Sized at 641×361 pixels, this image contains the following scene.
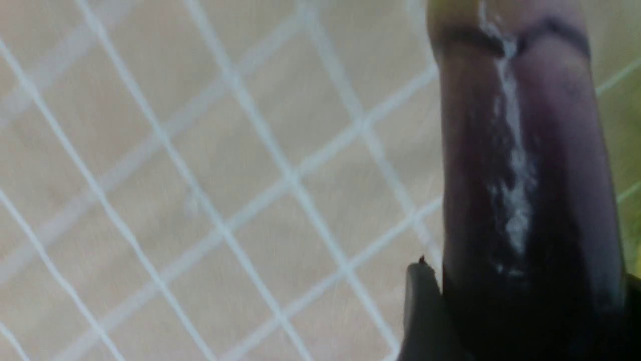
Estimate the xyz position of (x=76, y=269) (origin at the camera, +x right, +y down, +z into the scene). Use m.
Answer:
(-0.118, 0.038, 0.213)

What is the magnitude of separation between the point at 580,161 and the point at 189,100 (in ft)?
0.508

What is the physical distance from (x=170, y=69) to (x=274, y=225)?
79mm

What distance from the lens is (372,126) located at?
18.8cm

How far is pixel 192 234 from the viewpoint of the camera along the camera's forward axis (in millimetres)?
204

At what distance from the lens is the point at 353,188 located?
19.3 cm

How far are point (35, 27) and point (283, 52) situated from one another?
0.103 m

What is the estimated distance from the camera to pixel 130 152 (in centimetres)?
20.0

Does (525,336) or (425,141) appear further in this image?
(425,141)

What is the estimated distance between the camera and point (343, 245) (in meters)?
0.198

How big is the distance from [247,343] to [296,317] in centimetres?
2.7

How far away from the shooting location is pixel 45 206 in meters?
0.203

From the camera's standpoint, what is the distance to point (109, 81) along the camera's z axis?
193 millimetres

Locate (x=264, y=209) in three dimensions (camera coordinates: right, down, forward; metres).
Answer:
(-0.029, 0.009, 0.198)

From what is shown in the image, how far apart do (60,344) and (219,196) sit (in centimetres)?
11.1

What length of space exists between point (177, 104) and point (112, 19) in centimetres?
4.1

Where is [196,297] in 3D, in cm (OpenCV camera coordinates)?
(-6.1, 5.0, 20.9)

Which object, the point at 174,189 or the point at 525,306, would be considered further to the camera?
the point at 174,189

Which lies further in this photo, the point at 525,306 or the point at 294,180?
the point at 294,180

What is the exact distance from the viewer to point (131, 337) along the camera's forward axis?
0.218 m

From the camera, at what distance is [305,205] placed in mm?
196
